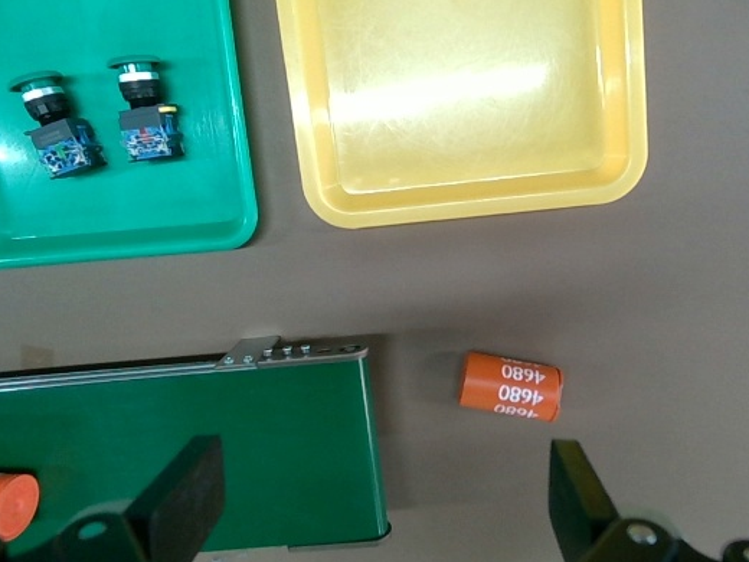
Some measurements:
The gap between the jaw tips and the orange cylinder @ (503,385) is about 29.2 centimeters.
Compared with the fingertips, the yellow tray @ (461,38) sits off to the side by 3.9 centimeters right.
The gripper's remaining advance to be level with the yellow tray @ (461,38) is 29.2 centimeters.
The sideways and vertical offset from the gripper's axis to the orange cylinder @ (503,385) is 7.3 centimeters right and 8.0 centimeters down.
